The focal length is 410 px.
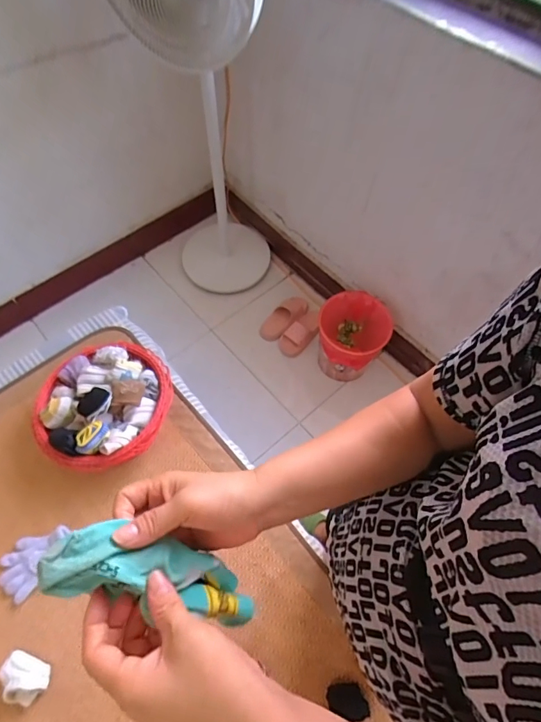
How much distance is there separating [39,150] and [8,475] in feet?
3.28

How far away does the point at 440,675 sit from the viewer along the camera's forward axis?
0.31 meters

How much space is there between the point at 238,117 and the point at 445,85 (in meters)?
0.64

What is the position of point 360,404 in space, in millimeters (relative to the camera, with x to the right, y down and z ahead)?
(328, 157, 1506)

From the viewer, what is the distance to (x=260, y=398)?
4.828 ft

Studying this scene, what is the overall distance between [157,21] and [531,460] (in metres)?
1.17

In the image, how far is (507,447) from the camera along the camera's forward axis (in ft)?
0.75

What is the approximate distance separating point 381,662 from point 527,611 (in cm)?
22.5

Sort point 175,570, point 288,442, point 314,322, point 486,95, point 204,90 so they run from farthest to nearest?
point 314,322
point 288,442
point 204,90
point 486,95
point 175,570

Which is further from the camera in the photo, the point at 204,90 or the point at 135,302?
the point at 135,302

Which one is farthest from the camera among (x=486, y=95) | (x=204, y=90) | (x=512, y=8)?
(x=204, y=90)

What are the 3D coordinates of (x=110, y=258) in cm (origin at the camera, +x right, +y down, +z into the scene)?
(-66.6, -42.9, 172.6)

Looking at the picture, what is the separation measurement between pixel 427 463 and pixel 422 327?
1.04 m

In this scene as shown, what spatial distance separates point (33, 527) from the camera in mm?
849

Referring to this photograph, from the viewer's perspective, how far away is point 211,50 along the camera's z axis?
1060 mm

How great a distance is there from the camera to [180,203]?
172.6cm

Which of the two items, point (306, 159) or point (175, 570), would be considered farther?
point (306, 159)

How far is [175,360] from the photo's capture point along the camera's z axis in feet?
4.99

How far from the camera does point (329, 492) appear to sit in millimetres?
369

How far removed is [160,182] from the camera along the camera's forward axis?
1.59 metres

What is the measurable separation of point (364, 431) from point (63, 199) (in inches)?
57.70

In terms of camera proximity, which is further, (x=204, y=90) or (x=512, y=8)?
(x=204, y=90)

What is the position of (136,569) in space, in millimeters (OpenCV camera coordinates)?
(-100, 155, 309)
